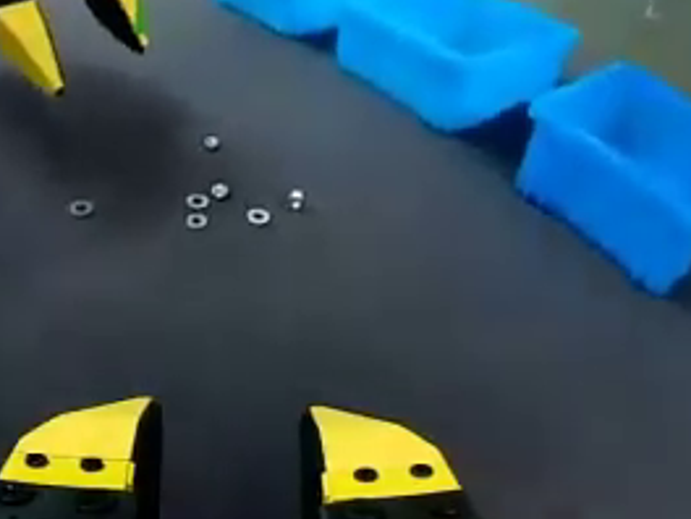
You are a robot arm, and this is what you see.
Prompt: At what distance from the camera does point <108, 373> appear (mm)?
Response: 169

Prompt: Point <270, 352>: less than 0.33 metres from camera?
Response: Yes.

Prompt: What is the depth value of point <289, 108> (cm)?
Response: 31.7

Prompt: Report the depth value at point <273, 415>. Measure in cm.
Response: 17.5

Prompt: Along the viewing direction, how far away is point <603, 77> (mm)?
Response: 327

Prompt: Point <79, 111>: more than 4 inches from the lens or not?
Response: Yes.

